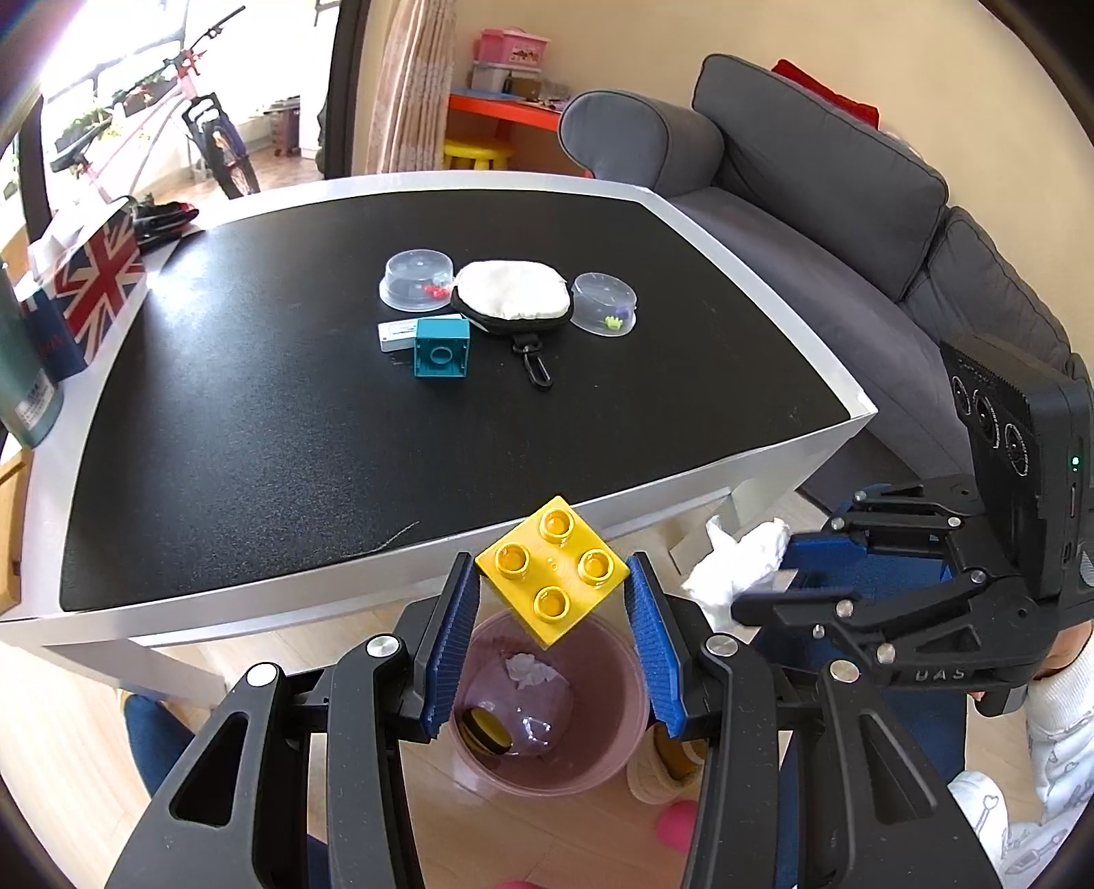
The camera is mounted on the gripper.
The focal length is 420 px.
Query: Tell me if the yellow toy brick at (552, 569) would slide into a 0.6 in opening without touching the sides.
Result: Nope.
